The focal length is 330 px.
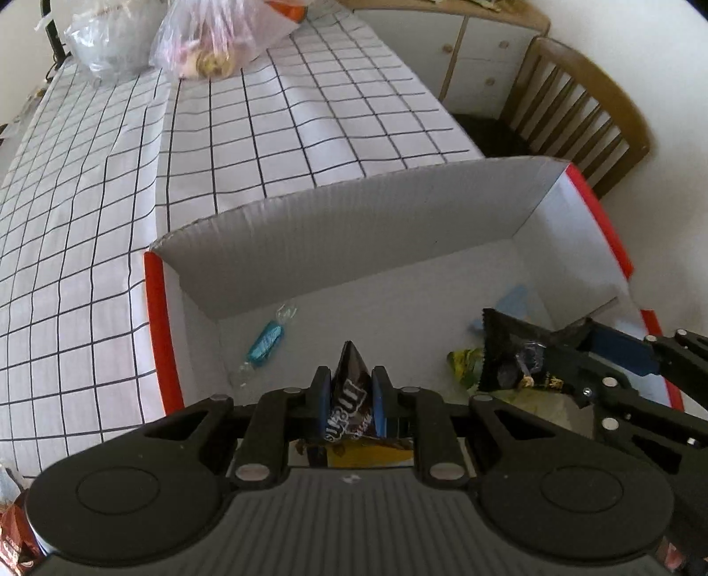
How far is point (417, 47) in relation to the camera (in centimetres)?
59.6

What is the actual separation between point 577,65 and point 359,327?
0.885 meters

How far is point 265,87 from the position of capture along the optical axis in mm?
356

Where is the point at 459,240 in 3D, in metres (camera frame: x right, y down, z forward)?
(0.088, -0.044, 0.254)

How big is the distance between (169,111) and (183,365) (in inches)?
13.79

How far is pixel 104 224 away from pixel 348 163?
0.849ft

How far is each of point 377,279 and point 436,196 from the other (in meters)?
0.088

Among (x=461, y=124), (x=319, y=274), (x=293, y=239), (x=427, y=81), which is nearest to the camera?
(x=293, y=239)

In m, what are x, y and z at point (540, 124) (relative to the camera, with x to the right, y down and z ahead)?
(0.555, -0.497, 0.754)

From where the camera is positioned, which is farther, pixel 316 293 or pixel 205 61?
pixel 205 61

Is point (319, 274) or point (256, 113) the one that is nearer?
point (319, 274)

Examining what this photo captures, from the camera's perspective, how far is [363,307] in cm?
24.9

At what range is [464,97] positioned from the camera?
0.781 m

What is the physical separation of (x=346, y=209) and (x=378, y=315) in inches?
3.86

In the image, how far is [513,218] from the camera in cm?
24.4

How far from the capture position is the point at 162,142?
294mm

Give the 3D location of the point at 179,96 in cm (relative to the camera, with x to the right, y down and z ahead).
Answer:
(-22.9, -26.7, 34.3)

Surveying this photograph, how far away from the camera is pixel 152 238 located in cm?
25.5

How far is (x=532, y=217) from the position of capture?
0.806 feet

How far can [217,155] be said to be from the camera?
0.304m

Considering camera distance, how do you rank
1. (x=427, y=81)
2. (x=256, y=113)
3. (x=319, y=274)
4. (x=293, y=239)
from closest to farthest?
(x=293, y=239)
(x=319, y=274)
(x=256, y=113)
(x=427, y=81)

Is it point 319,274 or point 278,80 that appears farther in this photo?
point 278,80

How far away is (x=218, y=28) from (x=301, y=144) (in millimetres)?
224
